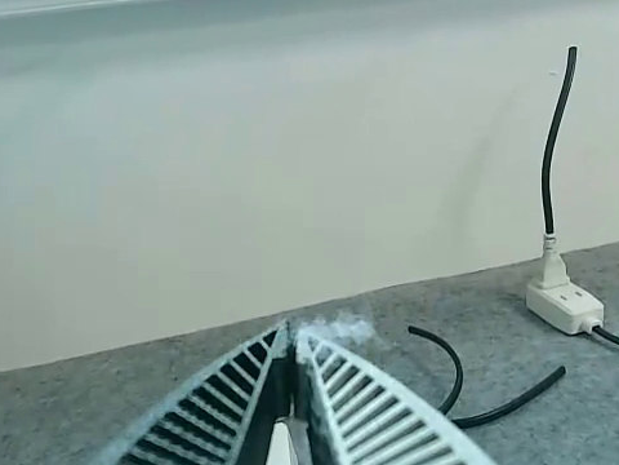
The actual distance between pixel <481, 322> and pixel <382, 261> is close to 10 centimetres.
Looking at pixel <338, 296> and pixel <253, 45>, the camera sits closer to pixel <253, 45>.
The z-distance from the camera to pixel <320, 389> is 11 centimetres.
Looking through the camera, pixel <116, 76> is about 41 centimetres away.
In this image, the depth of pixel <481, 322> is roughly 43 centimetres.
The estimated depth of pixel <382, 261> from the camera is 50 centimetres.
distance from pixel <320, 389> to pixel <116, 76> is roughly 35 centimetres
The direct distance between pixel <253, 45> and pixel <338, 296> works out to 22 centimetres.
